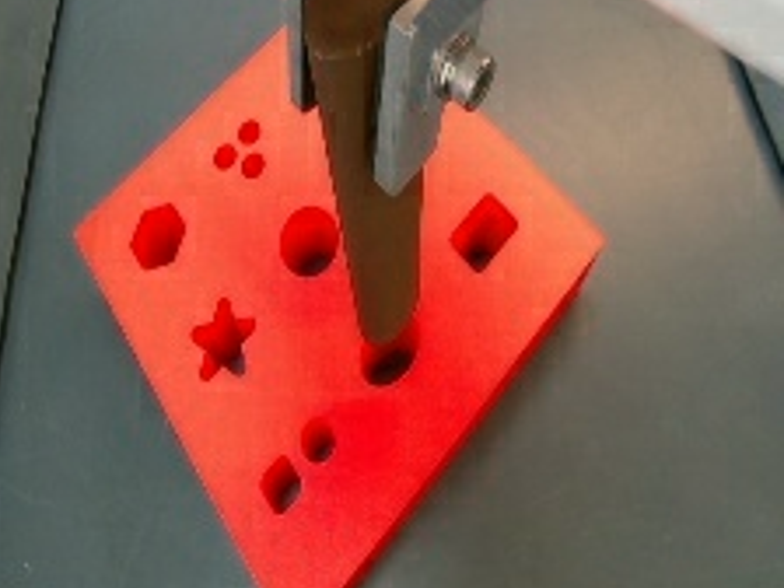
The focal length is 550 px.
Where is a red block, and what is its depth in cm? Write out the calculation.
Position in the image: (218, 260)
Opposite edges: (159, 150), (456, 447)
Apparent size = sqrt((456 - 159)**2 + (447 - 150)**2) = 420 px
Actual size ~ 23.0 cm
Distance = focal length * actual size / apparent size = 550 * 23.0 / 420 = 30.1 cm
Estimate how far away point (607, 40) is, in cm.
40.9
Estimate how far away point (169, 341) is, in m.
0.313
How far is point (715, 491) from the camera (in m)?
0.295
